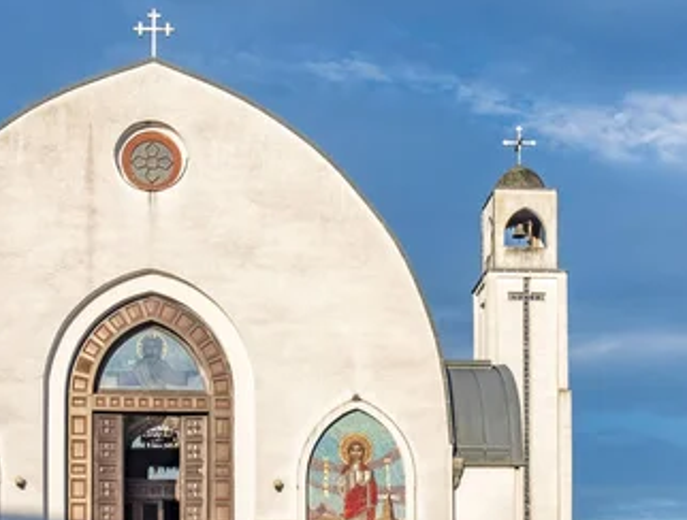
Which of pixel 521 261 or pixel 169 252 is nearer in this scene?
pixel 169 252

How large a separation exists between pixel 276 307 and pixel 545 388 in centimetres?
2333

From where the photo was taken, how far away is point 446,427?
91.7ft

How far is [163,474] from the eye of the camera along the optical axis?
1218 inches

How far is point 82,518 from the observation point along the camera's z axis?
2770cm

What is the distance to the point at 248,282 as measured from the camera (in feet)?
92.9

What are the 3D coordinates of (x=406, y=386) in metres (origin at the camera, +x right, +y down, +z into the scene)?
(0.99, 1.99, 28.14)

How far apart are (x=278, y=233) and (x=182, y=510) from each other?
4656 mm

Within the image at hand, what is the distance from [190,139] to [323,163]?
2.15 metres

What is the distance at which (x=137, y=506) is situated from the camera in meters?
29.2

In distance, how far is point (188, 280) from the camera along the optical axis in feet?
92.6

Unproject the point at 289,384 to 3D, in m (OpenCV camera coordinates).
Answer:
(-0.85, 1.96, 28.04)

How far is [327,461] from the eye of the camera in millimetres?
27872

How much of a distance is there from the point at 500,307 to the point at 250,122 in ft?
73.3

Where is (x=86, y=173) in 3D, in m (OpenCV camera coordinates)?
(-4.08, -1.37, 28.37)

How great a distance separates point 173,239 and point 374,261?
3.20 metres

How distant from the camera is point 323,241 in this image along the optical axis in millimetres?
28533

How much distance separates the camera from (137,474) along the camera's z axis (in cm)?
3126

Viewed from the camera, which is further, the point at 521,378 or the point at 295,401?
the point at 521,378

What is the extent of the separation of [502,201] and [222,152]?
73.6ft
